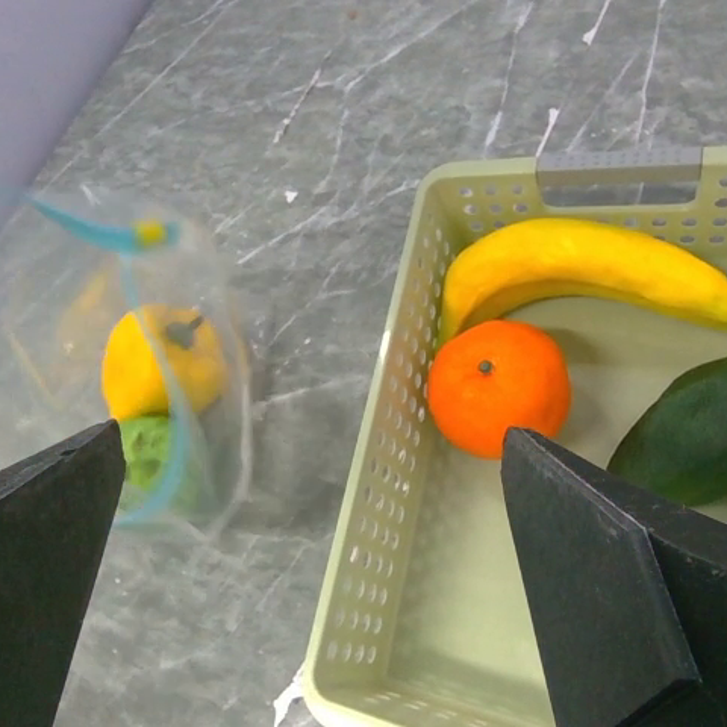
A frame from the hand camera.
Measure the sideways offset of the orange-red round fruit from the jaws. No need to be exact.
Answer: Right 85 millimeters.
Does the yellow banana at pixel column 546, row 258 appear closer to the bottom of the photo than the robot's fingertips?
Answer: Nope.
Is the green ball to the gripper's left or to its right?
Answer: Left.
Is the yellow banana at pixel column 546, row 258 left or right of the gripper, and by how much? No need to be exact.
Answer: Right 115 millimeters.
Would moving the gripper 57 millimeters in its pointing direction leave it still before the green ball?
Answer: Yep.
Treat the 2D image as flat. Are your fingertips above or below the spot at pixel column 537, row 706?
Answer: Above.
